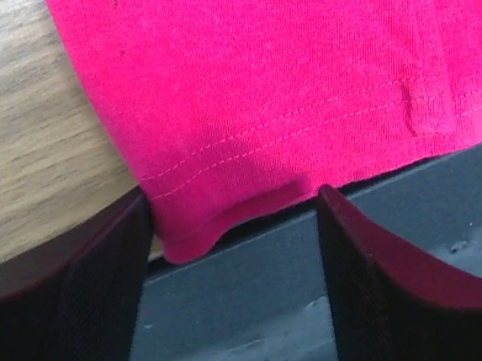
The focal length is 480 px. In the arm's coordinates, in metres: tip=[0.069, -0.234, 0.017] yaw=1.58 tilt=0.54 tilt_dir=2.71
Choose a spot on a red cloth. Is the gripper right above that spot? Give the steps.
Red cloth: at (291, 14)
Where the gripper would land: (230, 194)
Error right in the image ~ 0.019 m
Error up in the image ~ 0.054 m
Image right, in the arm's axes = (cos(yaw), sin(yaw)) = (cos(1.58), sin(1.58)) = (-0.009, 1.000)
Image up, in the arm's axes = (-sin(yaw), cos(yaw)) = (-1.000, -0.009)
Move = error right * image right + error up * image up = 0.019 * (-0.009, 1.000) + 0.054 * (-1.000, -0.009) = (-0.054, 0.019) m
Goal = tip + move = (0.069, -0.234) + (-0.054, 0.019) = (0.015, -0.215) m
Distance to move = sqrt((-0.054)**2 + 0.019**2) = 0.057 m
Lined up (within 0.02 m)? 0.057 >= 0.02, so no
